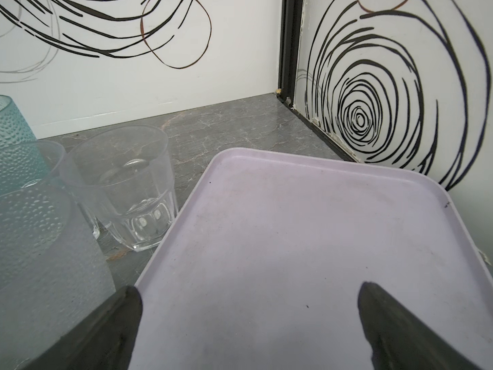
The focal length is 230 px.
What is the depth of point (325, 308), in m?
0.179
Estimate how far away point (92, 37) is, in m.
0.379
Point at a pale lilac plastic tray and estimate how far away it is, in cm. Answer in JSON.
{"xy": [288, 227], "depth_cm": 23.6}
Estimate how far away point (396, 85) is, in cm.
28.6
